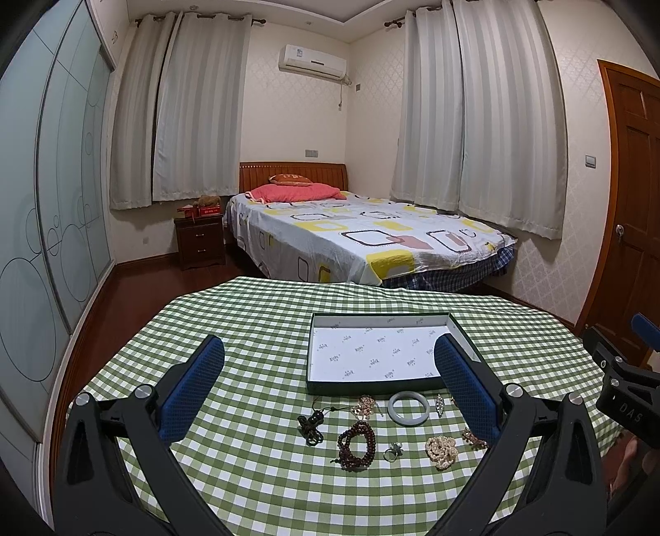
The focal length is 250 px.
The point at x=499, y=322 lies at roughly 0.6 m from the camera.
The distance from the camera to the point at x=398, y=184 is 2.4 m.
The camera is separated from the point at x=406, y=55 by 1.8 m.
